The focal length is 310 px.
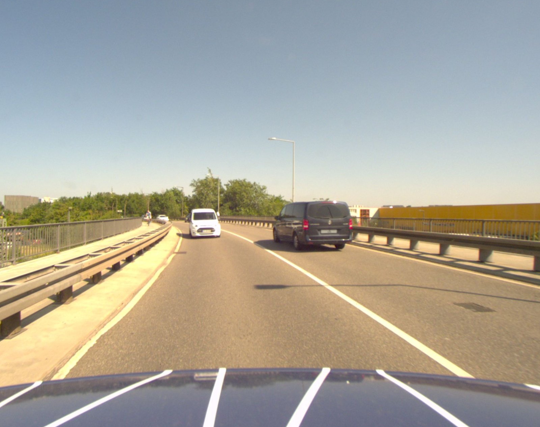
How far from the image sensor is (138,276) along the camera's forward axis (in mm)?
7342

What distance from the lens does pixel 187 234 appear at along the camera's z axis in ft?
75.2

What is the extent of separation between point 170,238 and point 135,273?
389 inches

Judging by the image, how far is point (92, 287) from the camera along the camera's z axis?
5.60 m

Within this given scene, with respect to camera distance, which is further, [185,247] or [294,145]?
[294,145]

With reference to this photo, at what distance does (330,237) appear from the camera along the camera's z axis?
9687mm

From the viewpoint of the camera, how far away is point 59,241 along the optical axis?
9344 mm

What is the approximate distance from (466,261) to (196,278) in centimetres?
749

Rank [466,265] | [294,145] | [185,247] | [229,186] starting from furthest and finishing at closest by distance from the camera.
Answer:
[229,186] > [294,145] > [185,247] > [466,265]

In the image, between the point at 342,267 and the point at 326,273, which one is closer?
the point at 326,273

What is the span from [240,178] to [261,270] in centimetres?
6432

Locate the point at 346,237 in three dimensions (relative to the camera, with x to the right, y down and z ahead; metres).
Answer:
(2.22, 0.72, 9.76)

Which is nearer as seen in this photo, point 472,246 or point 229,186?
point 472,246

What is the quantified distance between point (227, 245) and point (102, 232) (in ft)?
20.0

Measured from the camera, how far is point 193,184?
67.3m

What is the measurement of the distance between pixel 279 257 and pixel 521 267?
6.20 m

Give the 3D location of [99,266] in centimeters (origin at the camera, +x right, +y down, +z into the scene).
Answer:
(-308, 95, 512)

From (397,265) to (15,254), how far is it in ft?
34.0

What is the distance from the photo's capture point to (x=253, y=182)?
6167 centimetres

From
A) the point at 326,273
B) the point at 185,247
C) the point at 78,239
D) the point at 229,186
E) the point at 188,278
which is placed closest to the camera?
the point at 188,278

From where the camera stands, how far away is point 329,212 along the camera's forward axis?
9682 millimetres

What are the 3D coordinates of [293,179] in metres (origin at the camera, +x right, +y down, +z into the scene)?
(2.12, -3.41, 31.30)

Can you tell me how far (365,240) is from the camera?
9.92 m
